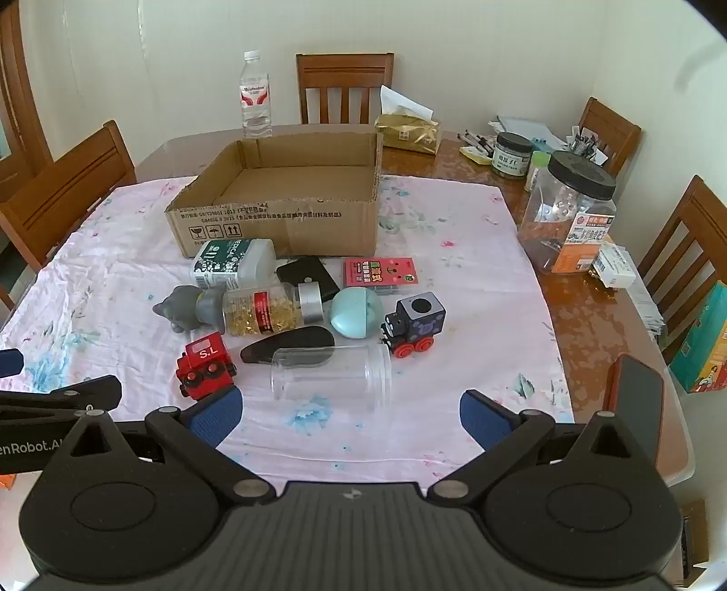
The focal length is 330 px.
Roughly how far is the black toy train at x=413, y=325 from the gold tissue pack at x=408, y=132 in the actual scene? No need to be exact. about 487 mm
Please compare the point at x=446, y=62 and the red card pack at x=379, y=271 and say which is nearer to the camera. the red card pack at x=379, y=271
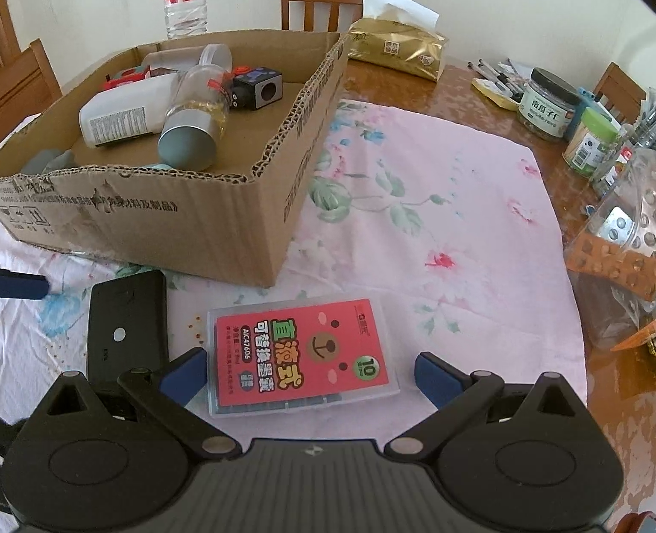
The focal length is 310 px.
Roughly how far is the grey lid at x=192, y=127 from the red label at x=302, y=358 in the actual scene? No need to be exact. about 142 mm
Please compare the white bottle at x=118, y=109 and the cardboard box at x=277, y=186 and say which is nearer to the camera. the cardboard box
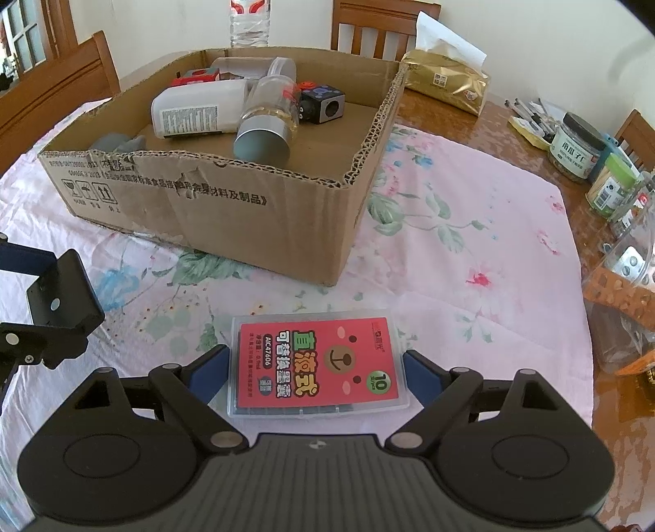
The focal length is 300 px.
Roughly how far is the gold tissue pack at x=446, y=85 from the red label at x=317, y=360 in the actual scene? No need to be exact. about 407 mm
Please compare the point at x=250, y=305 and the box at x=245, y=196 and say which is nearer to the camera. the box at x=245, y=196
